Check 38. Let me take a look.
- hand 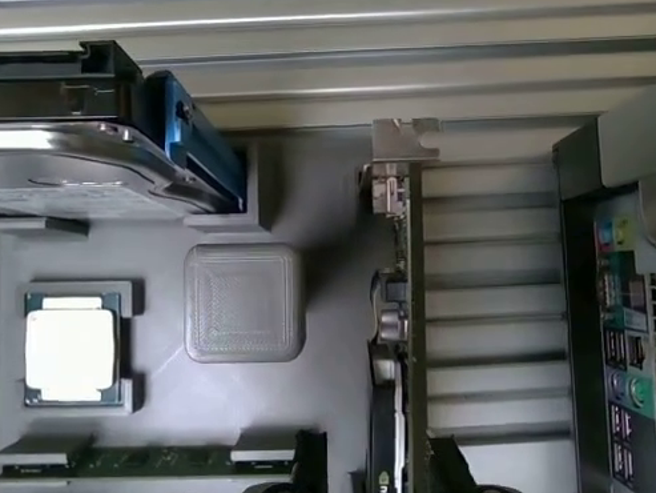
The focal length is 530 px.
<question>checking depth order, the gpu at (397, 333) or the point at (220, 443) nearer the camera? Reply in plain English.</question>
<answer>Closer: the gpu at (397, 333)</answer>
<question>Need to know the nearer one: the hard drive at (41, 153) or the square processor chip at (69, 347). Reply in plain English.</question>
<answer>I'd say the hard drive.</answer>
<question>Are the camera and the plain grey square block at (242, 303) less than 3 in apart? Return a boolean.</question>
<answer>false</answer>
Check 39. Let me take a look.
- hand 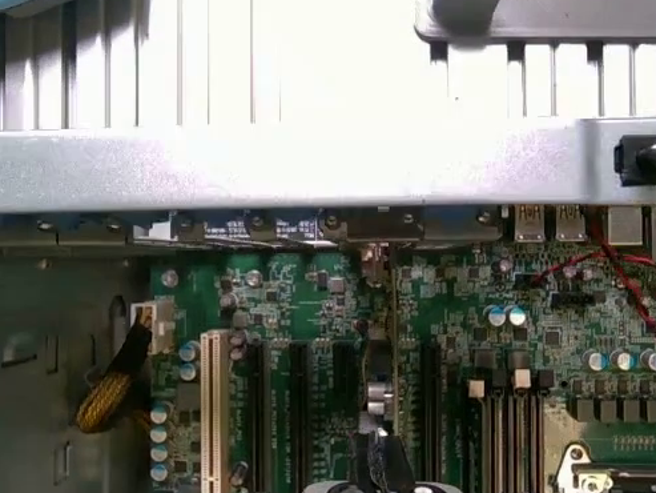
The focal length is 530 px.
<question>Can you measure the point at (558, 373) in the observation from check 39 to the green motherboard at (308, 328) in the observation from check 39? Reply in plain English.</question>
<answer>About 4.7 in, straight-line.</answer>
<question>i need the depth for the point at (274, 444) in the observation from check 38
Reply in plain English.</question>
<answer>The point at (274, 444) in the observation from check 38 sits about 9.7 in away.</answer>
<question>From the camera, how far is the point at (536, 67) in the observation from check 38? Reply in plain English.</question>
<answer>It's 10.9 in away.</answer>
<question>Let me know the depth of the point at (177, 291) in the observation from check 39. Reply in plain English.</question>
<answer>Roughly 10.1 in.</answer>
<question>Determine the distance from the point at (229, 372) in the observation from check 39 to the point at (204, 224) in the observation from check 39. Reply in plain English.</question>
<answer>Best guess: 5.0 in.</answer>
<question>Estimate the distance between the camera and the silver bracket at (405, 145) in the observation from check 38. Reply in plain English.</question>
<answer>Roughly 5.8 in.</answer>
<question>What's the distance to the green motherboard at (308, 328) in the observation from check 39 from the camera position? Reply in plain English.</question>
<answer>Around 9.9 in.</answer>
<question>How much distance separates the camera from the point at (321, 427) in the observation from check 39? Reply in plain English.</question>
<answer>The camera is 9.8 in from the point at (321, 427) in the observation from check 39.</answer>
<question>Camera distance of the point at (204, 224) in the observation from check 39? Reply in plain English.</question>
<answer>Close to 5.7 in.</answer>
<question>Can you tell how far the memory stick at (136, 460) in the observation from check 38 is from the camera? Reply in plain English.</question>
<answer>9.7 in from the camera.</answer>
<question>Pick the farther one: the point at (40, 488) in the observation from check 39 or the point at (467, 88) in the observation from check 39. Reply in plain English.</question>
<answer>Looks like the point at (467, 88) in the observation from check 39.</answer>
